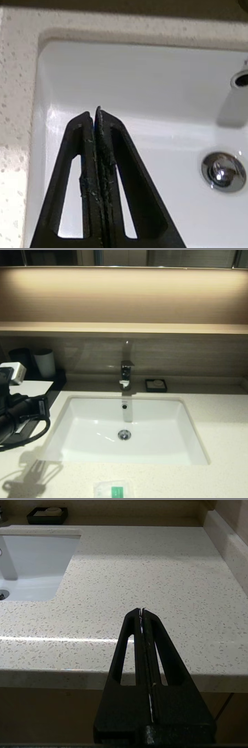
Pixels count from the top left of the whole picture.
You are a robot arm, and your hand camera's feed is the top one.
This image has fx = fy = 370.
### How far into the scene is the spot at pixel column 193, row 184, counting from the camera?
approx. 473 millimetres

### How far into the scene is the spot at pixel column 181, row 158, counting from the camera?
approx. 488 millimetres

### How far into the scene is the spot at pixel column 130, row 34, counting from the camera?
approx. 391 millimetres

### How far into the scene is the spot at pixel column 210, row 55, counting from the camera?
approx. 422 millimetres

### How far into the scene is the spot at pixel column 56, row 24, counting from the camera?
approx. 376 millimetres

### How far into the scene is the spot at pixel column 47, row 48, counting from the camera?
approx. 385 millimetres

